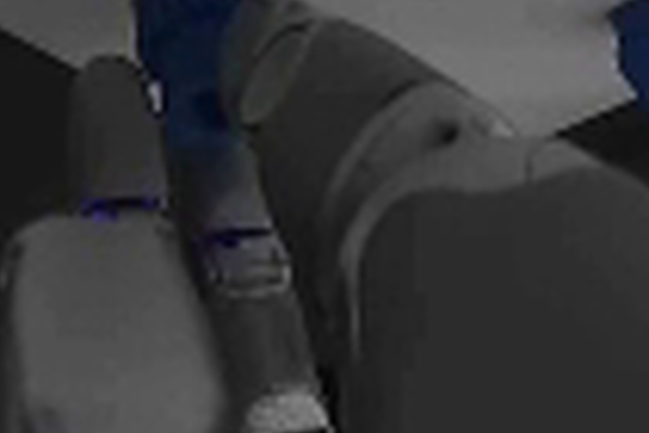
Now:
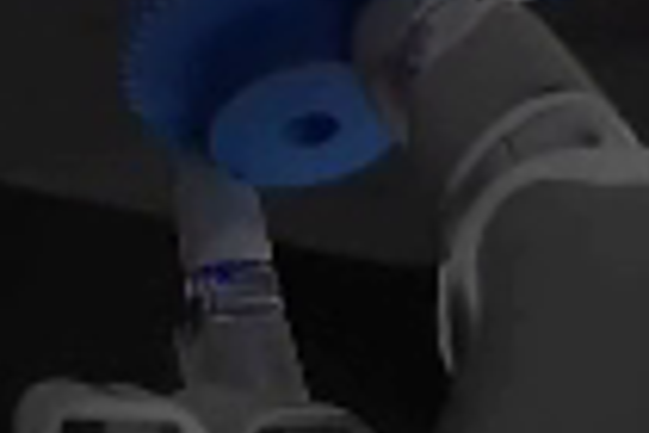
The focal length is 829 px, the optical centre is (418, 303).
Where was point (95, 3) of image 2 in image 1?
[40, 91]
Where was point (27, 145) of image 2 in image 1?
out of view
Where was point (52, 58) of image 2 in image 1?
out of view
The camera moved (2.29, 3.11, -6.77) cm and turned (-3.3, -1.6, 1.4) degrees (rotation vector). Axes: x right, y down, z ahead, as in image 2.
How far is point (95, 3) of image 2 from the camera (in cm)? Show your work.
In image 1: (40, 91)
Lens distortion: too large to triangulate
Estimated depth ≈ 24.1 cm
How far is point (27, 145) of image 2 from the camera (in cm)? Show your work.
In image 1: out of view, so can't triangulate
Estimated depth ≈ 31.0 cm
